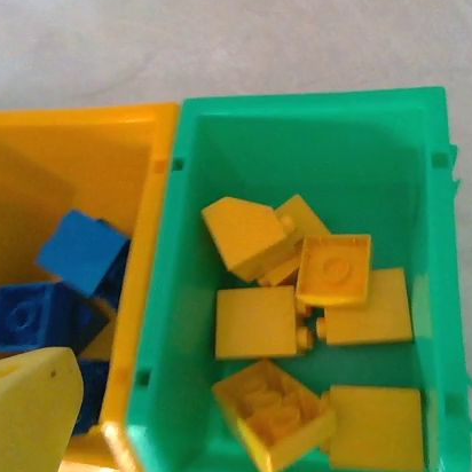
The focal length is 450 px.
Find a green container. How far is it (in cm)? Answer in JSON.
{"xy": [368, 157], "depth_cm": 22.4}
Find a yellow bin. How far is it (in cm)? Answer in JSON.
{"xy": [22, 166], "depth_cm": 24.8}
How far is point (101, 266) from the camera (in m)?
0.213
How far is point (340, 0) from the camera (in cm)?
31.6
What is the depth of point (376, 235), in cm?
24.0
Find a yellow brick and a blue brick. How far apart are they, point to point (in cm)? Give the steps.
Yellow brick: at (378, 321), depth ≈ 20.4 cm
Blue brick: at (86, 252), depth ≈ 21.6 cm
Gap across the image ≈ 14.2 cm
Depth gap = 21.6 - 20.4 = 1.2 cm
Distance = √(gap across the image² + depth gap²) = √(14.2² + 1.2²) = 14.3 cm
